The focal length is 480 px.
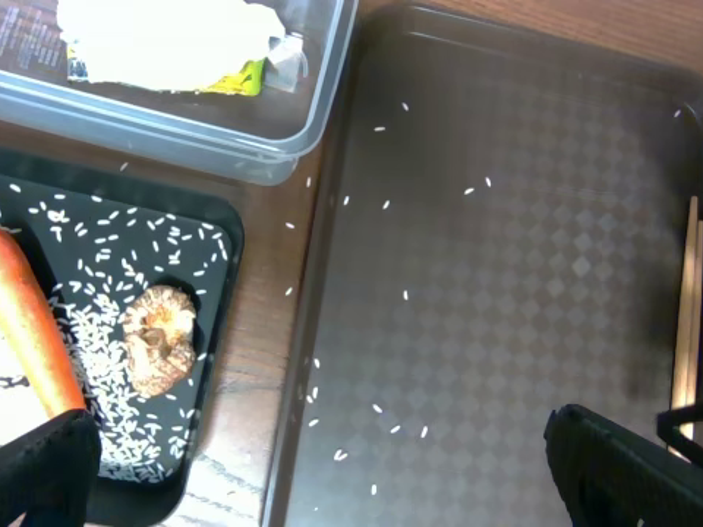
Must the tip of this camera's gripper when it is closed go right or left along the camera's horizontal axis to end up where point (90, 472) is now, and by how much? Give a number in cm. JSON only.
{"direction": "left", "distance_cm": 4.5}

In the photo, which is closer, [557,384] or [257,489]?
[257,489]

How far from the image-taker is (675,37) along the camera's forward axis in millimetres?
384

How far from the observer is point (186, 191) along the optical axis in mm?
303

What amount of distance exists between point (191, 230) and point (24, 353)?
11.8 centimetres

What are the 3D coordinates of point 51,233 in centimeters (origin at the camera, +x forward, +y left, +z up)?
(28.5, 18.7, 1.9)

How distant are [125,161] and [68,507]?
0.261 meters

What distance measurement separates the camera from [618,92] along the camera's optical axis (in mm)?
366

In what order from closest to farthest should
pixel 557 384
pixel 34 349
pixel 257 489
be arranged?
pixel 34 349 → pixel 257 489 → pixel 557 384

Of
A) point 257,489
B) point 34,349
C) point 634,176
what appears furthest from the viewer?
point 634,176

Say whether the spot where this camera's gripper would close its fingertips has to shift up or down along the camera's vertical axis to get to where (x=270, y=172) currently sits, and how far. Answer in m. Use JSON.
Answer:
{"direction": "up", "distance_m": 0.089}

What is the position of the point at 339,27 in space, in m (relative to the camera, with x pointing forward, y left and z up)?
(0.251, 0.007, 0.125)

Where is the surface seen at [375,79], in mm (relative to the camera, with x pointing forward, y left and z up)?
(334, -16, 129)

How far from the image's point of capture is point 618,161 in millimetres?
359

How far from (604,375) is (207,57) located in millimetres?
340

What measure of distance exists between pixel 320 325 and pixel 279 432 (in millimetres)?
72

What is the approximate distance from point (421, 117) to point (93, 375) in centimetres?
27.3

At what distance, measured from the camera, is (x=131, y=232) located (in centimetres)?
29.4

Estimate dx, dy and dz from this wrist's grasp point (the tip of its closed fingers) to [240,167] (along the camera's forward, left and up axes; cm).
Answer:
(19.1, 6.1, 9.2)

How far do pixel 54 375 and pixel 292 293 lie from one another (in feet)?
0.480

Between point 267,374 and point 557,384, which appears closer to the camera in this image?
point 267,374

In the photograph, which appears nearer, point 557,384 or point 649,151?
point 557,384

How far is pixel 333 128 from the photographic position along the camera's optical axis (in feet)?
1.059

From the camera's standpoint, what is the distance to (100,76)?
0.951 ft

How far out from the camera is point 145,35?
0.283m

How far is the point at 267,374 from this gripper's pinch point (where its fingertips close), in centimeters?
21.6

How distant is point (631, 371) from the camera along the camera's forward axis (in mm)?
343
